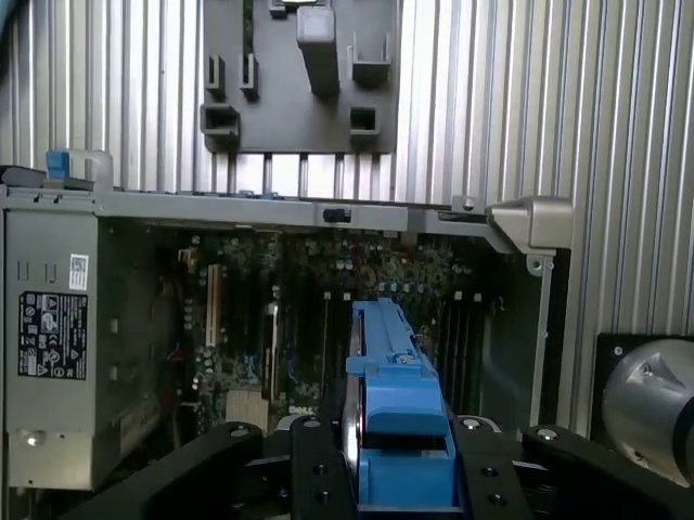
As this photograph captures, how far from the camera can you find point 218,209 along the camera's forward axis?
0.30 meters

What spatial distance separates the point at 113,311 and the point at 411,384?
0.31 m

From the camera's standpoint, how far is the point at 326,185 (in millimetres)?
467

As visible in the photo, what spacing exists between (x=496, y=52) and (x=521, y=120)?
7.9cm

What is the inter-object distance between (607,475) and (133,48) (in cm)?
54.6

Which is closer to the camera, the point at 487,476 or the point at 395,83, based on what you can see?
the point at 487,476

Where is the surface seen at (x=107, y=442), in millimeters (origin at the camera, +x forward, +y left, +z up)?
(337, 193, -145)

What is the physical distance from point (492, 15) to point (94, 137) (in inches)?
17.96

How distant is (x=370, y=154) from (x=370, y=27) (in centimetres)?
13.4

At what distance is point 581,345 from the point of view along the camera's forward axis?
1.588 ft

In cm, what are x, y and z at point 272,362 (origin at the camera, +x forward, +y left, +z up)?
(38.8, 7.0, -9.1)

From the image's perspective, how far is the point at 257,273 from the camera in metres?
0.45

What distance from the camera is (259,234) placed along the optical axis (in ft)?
1.48

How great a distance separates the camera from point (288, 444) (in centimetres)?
10.1

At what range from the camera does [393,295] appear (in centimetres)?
45.1

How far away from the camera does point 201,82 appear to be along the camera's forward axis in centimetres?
46.0

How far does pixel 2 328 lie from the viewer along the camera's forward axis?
30.8cm

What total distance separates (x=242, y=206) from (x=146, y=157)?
23.5 centimetres

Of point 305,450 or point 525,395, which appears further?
point 525,395

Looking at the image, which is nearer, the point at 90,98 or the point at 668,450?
the point at 668,450

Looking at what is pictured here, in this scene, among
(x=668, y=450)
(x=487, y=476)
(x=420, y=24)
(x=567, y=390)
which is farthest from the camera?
(x=567, y=390)

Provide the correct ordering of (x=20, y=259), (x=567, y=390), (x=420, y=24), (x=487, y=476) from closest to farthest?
(x=487, y=476)
(x=20, y=259)
(x=420, y=24)
(x=567, y=390)

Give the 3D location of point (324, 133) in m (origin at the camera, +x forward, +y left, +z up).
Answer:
(0.460, 0.026, 0.140)
